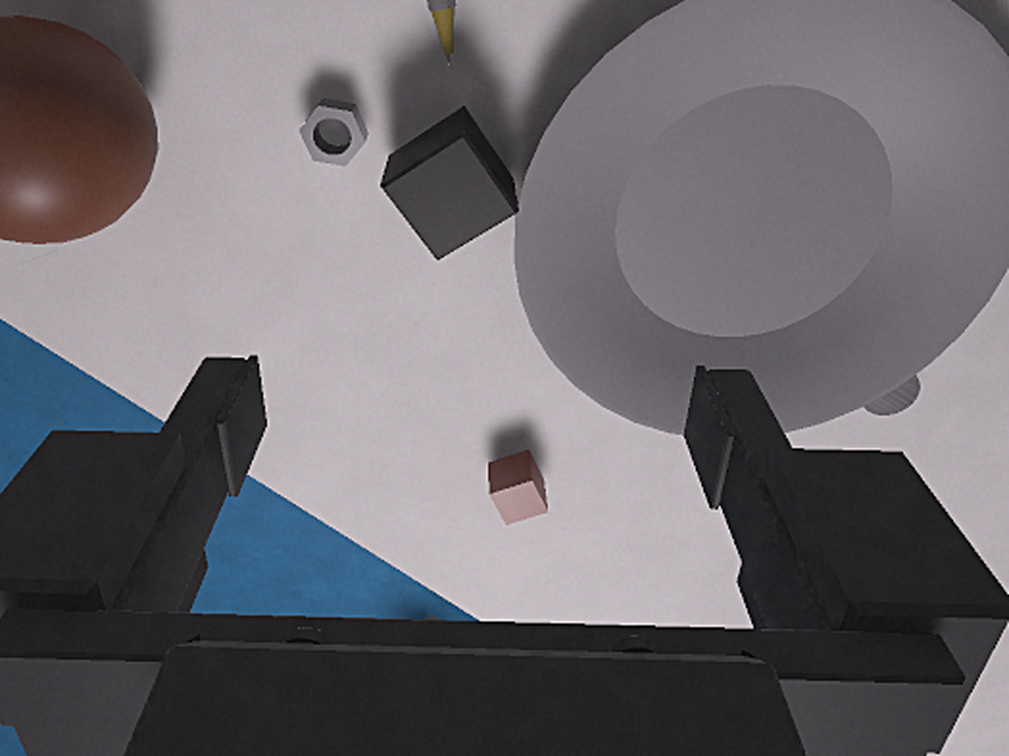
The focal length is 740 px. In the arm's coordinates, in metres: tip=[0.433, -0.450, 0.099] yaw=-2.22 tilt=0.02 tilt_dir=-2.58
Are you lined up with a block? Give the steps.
Block: at (450, 183)
Going straight down, the gripper lands at: (472, 182)
Offset right in the image ≈ -0.007 m
Offset up in the image ≈ 0.000 m
Image right, in the arm's axes = (cos(yaw), sin(yaw)) = (cos(-2.22), sin(-2.22)) = (-0.605, -0.797)
Image up, in the arm's axes = (-sin(yaw), cos(yaw)) = (0.797, -0.605)
Move = offset right × image right + offset up × image up = -0.007 × (-0.605, -0.797) + 0.000 × (0.797, -0.605) = (0.004, 0.006) m
Goal = tip + move = (0.433, -0.450) + (0.004, 0.006) = (0.437, -0.444) m
Distance to move = √(0.004² + 0.006²) = 0.007 m
Lined up (within 0.02 m)? 0.007 < 0.02, so yes
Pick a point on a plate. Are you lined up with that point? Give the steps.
Plate: at (771, 197)
Going straight down, the gripper lands at: (472, 182)
Offset right in the image ≈ 0.108 m
Offset up in the image ≈ -0.015 m
Image right, in the arm's axes = (cos(yaw), sin(yaw)) = (cos(-2.22), sin(-2.22)) = (-0.605, -0.797)
Image up, in the arm's axes = (-sin(yaw), cos(yaw)) = (0.797, -0.605)
Move = offset right × image right + offset up × image up = 0.108 × (-0.605, -0.797) + (-0.015) × (0.797, -0.605) = (-0.077, -0.077) m
Goal = tip + move = (0.433, -0.450) + (-0.077, -0.077) = (0.356, -0.527) m
Distance to move = √((-0.077)² + (-0.077)²) = 0.109 m
Lined up (within 0.02 m)? 0.109 ≥ 0.02, so no
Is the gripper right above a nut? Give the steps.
Nut: at (323, 147)
Going straight down, the gripper lands at: (472, 182)
Offset right in the image ≈ -0.051 m
Offset up in the image ≈ 0.003 m
Image right, in the arm's axes = (cos(yaw), sin(yaw)) = (cos(-2.22), sin(-2.22)) = (-0.605, -0.797)
Image up, in the arm's axes = (-sin(yaw), cos(yaw)) = (0.797, -0.605)
Move = offset right × image right + offset up × image up = -0.051 × (-0.605, -0.797) + 0.003 × (0.797, -0.605) = (0.033, 0.039) m
Goal = tip + move = (0.433, -0.450) + (0.033, 0.039) = (0.466, -0.411) m
Distance to move = √(0.033² + 0.039²) = 0.051 m
Lined up (within 0.02 m)? 0.051 ≥ 0.02, so no
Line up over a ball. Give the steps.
Ball: at (37, 131)
Going straight down, the gripper lands at: (472, 182)
Offset right in the image ≈ -0.115 m
Offset up in the image ≈ 0.024 m
Image right, in the arm's axes = (cos(yaw), sin(yaw)) = (cos(-2.22), sin(-2.22)) = (-0.605, -0.797)
Image up, in the arm's axes = (-sin(yaw), cos(yaw)) = (0.797, -0.605)
Move = offset right × image right + offset up × image up = -0.115 × (-0.605, -0.797) + 0.024 × (0.797, -0.605) = (0.089, 0.077) m
Goal = tip + move = (0.433, -0.450) + (0.089, 0.077) = (0.522, -0.373) m
Distance to move = √(0.089² + 0.077²) = 0.118 m
Lined up already (within 0.02 m)? 0.118 ≥ 0.02, so no
